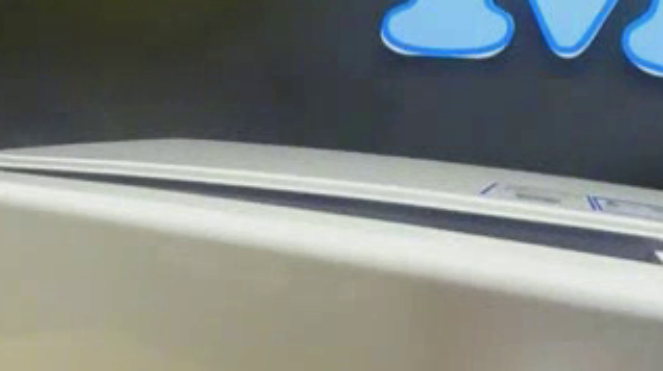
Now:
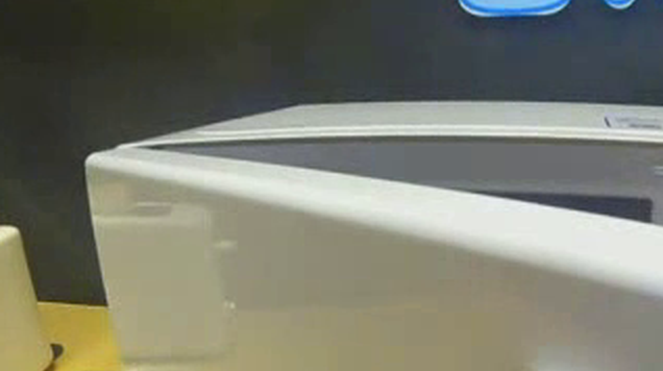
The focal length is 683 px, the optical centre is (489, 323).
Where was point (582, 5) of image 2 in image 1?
[523, 49]
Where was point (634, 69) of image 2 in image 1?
[572, 133]
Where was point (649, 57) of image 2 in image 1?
[592, 119]
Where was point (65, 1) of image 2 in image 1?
out of view
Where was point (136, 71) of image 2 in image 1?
[35, 80]
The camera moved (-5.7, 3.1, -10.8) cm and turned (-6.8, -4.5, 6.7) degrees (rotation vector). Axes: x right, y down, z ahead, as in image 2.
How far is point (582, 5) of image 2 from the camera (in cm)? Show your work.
Same point in image 1: (523, 49)
Lens distortion: too large to triangulate
Depth ~ 59.1 cm
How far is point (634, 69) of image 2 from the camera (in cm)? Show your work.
Same point in image 1: (572, 133)
Lens distortion: too large to triangulate
Depth ~ 61.0 cm
